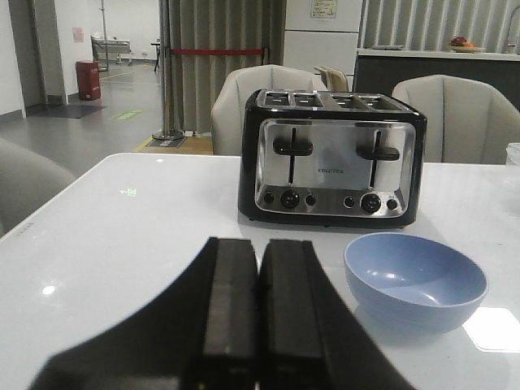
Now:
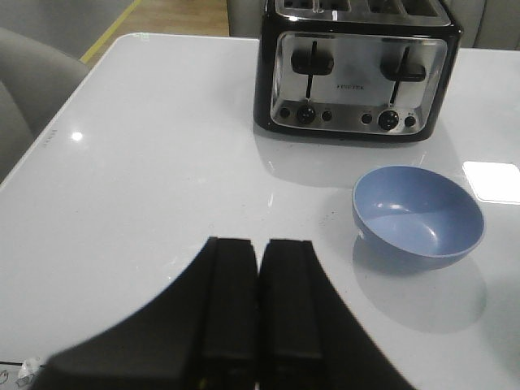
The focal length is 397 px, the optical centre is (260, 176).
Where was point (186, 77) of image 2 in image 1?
[172, 182]
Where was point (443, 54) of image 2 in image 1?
[412, 137]
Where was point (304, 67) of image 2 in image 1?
[286, 149]
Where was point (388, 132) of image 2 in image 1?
[372, 215]
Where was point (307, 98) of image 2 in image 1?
[290, 183]
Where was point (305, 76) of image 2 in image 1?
[287, 160]
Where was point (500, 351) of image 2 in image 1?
out of view
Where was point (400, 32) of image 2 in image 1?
[370, 118]
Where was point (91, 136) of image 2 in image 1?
[70, 228]
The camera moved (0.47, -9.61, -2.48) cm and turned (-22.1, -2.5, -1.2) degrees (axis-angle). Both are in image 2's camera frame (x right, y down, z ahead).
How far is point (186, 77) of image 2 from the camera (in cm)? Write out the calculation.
Match in image 1: (172, 182)
Lens distortion: small
Without the rotation = (172, 182) rotated by (22.1, 2.5, 1.2) degrees = (186, 21)
Parallax in y = 21 - 77 = -56 px
Pixels from centre = 21 - 176 = -155 px
Depth = (focal length * move down - pixels from centre * move ahead) / parallax = (397 * (-9.61) - (-155) * (-2.48)) / (-56) = (-3815.17 - 384.4) / (-56) = -4199.57 / (-56) = 75.0 cm
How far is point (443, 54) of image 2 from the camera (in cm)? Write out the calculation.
Match in image 1: (412, 137)
Lens distortion: small
Without the rotation = (412, 137) rotated by (22.1, 2.5, 1.2) degrees = (455, -31)
Parallax in y = -31 - 54 = -85 px
Pixels from centre = -31 - 176 = -207 px
Depth = (focal length * move down - pixels from centre * move ahead) / parallax = (397 * (-9.61) - (-207) * (-2.48)) / (-85) = (-3815.17 - 513.36) / (-85) = -4328.53 / (-85) = 50.9 cm
